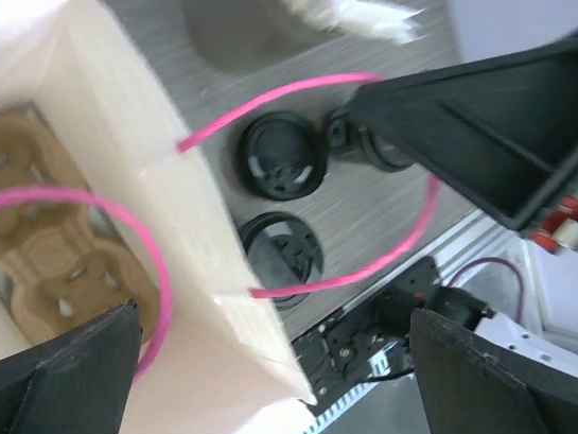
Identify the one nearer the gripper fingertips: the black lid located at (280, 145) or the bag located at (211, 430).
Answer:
bag
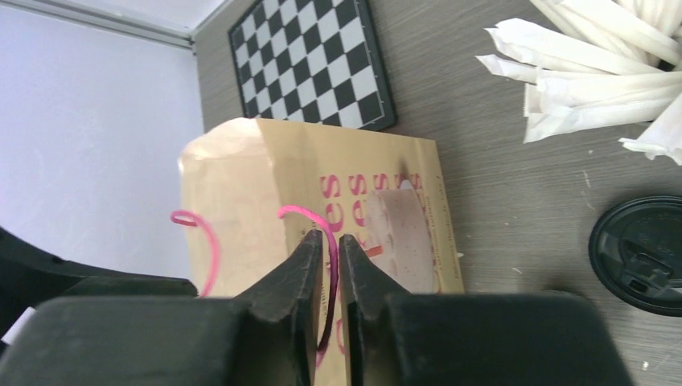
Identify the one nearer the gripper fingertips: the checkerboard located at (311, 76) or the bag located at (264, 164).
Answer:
bag
